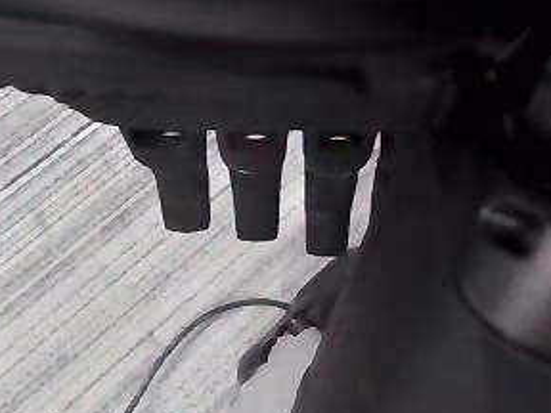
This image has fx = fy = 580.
Operator: How do the spot at (x=184, y=354) and the spot at (x=142, y=111) compare, which is closer to the camera? Format: JSON
Robot: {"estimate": "spot at (x=142, y=111)"}
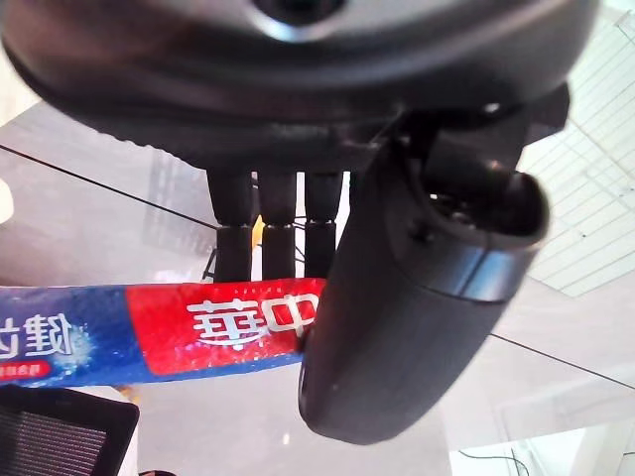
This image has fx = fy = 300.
Operator: How do the spot at (x=21, y=89) and the spot at (x=9, y=291) compare, which is closer to the camera? Format: JSON
Robot: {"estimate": "spot at (x=9, y=291)"}
